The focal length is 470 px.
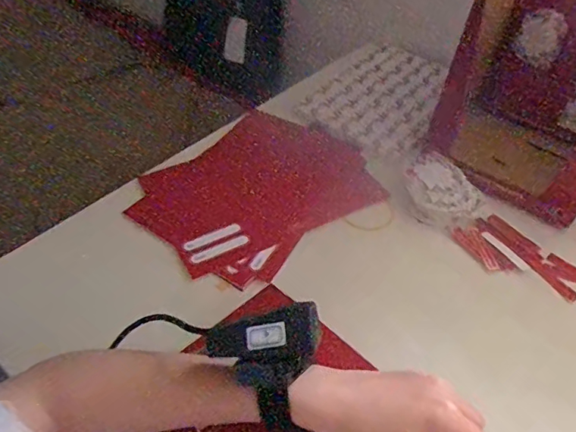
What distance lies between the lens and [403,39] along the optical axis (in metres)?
0.809

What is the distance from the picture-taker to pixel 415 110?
69.1 centimetres

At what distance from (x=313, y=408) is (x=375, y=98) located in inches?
20.37

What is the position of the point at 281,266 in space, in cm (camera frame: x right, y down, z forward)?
(-0.7, 5.3, 49.4)

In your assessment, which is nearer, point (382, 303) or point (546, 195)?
point (382, 303)

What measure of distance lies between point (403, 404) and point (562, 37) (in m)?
0.553

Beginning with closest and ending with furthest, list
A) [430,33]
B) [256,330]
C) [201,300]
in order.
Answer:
[256,330] → [201,300] → [430,33]

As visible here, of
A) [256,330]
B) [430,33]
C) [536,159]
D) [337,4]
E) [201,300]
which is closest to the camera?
[256,330]

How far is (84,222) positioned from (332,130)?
334 millimetres

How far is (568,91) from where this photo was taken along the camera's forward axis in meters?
0.623

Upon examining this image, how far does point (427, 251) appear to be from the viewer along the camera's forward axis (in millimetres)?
526

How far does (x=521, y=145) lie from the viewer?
62.3 cm

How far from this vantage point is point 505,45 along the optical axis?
2.088ft

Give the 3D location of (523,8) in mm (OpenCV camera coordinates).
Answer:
(308, -271, 613)

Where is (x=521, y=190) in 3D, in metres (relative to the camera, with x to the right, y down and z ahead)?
(0.293, -0.032, 0.587)

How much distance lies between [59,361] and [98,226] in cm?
20.3

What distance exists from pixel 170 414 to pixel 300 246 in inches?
8.69

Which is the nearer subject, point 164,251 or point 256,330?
point 256,330

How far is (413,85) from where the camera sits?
73.9cm

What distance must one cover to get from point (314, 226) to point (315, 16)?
1.118ft

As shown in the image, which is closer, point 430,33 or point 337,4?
point 337,4

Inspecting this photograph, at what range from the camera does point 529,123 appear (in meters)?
0.639

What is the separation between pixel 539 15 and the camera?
0.612 meters
